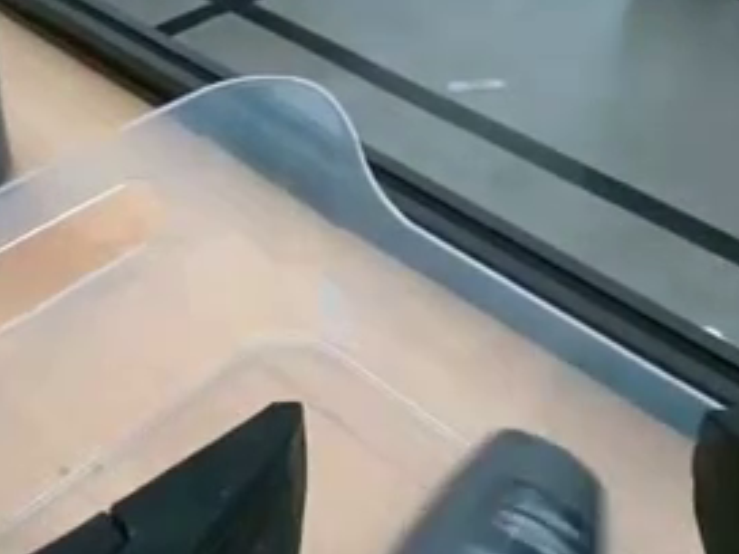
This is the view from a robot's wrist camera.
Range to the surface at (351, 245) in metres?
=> Maybe 0.30 m.
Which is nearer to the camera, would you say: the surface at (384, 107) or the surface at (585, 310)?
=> The surface at (585, 310) is nearer the lens.
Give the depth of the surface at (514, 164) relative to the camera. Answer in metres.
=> I'd estimate 1.77 m.
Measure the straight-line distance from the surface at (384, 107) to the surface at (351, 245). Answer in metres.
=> Best guess: 1.64 m.
